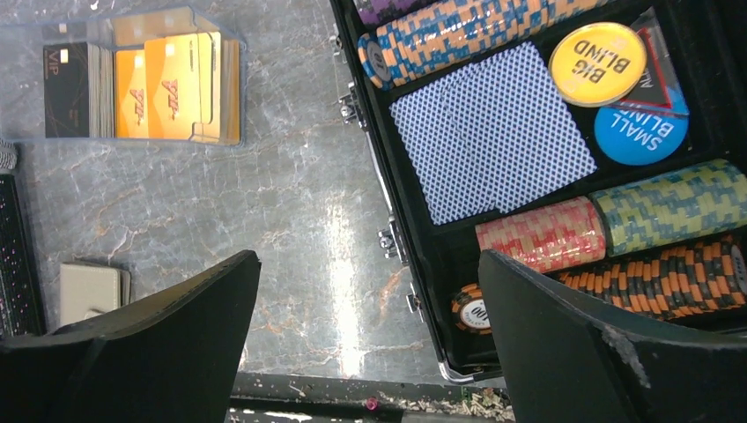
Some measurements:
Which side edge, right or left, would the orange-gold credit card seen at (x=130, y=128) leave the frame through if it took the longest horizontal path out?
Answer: right
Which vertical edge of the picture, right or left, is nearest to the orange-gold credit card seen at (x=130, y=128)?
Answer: left
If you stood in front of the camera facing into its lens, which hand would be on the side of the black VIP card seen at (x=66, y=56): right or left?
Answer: right
